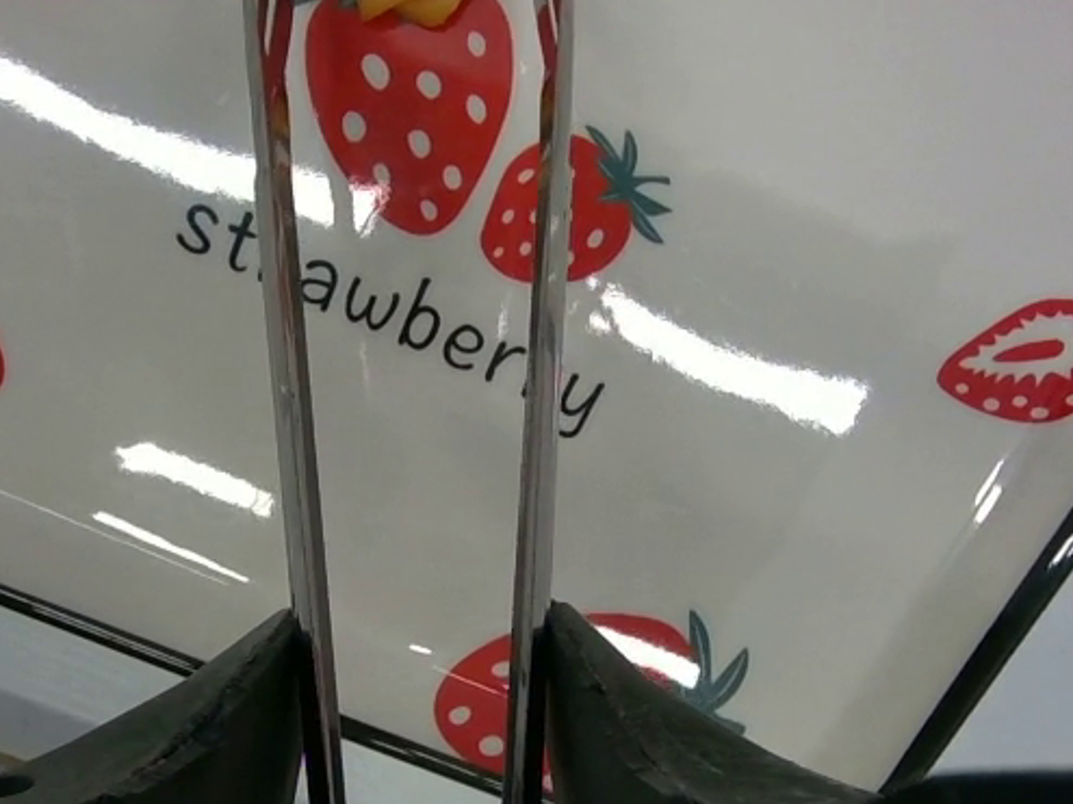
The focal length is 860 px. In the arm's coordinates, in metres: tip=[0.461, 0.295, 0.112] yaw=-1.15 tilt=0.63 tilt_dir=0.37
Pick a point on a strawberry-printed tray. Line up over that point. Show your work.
Strawberry-printed tray: pixel (852, 388)
Spot straight below the gripper: (426, 520)
Error right in the image ≈ 0.106 m
Error up in the image ≈ 0.031 m
Image right, in the arm's axes = (cos(yaw), sin(yaw)) = (cos(-1.15), sin(-1.15)) = (0.408, -0.913)
Image up, in the arm's axes = (-sin(yaw), cos(yaw)) = (0.913, 0.408)
Move = error right × image right + error up × image up = 0.106 × (0.408, -0.913) + 0.031 × (0.913, 0.408) = (0.072, -0.084) m
Target = tip + move = (0.461, 0.295) + (0.072, -0.084) = (0.533, 0.211) m
Length of the move = √(0.072² + (-0.084)²) = 0.111 m
Already lined up (within 0.02 m)? 0.111 ≥ 0.02, so no
